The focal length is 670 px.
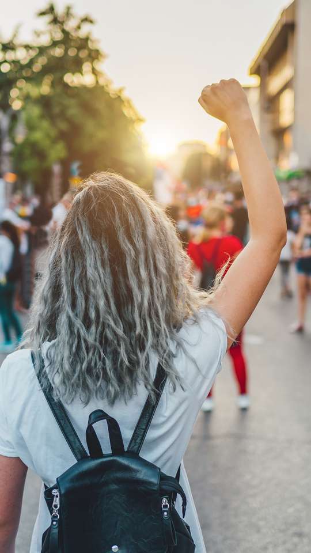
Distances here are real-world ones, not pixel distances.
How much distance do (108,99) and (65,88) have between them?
850cm

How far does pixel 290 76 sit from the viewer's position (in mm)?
48281

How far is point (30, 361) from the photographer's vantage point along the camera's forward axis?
153 centimetres

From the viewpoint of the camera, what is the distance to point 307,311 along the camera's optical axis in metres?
11.8

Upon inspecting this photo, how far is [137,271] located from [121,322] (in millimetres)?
123

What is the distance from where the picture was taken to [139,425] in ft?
4.88

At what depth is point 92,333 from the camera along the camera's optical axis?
1.50 m

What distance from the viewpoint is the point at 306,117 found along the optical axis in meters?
44.8

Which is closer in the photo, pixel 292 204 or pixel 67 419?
pixel 67 419

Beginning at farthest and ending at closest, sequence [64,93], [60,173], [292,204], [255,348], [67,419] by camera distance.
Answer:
[60,173]
[64,93]
[292,204]
[255,348]
[67,419]

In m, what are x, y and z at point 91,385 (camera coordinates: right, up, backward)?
(-0.14, -0.24, -1.49)

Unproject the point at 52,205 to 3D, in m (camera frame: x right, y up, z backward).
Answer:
(-1.33, 0.91, -8.65)

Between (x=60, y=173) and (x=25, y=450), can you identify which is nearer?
(x=25, y=450)

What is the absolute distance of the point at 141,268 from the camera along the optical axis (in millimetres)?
1526

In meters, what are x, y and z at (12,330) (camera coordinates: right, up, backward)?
(-2.08, -0.79, -9.71)

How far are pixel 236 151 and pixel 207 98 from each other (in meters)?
0.15

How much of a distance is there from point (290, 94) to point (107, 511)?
50.3 meters

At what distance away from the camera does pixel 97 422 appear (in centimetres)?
154

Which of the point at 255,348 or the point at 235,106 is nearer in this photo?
the point at 235,106

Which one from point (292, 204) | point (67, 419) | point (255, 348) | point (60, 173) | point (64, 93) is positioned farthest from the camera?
point (60, 173)

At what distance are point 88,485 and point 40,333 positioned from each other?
15.2 inches

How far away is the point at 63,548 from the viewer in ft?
4.59

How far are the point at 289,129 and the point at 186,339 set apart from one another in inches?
2030
